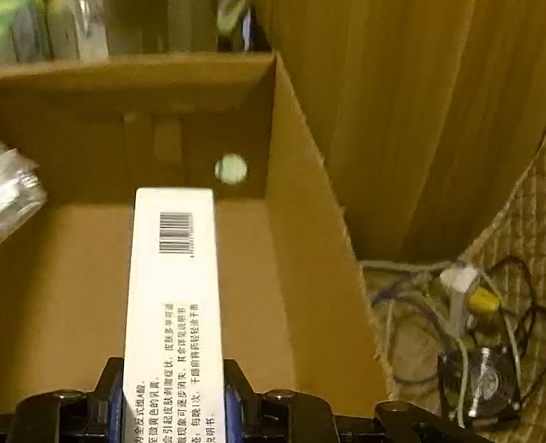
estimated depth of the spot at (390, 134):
0.78 m.
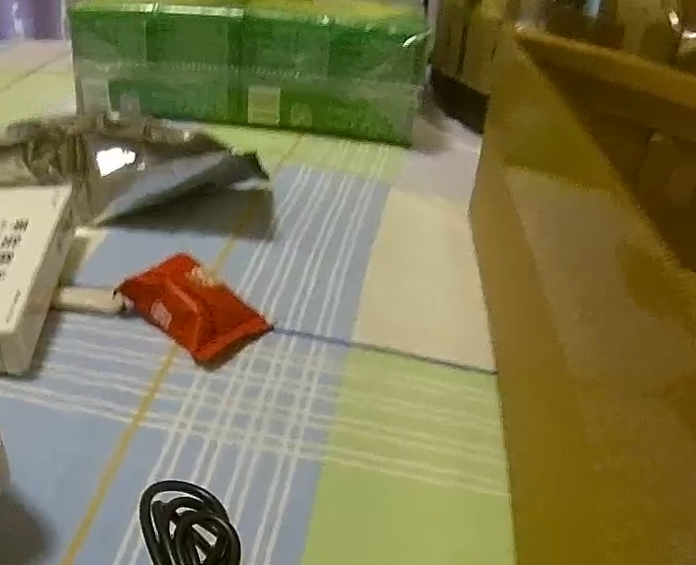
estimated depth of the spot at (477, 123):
0.58 m.
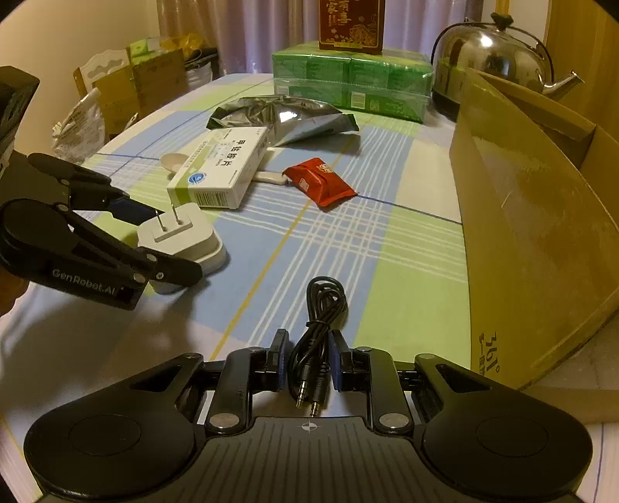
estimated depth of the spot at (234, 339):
0.18 m.
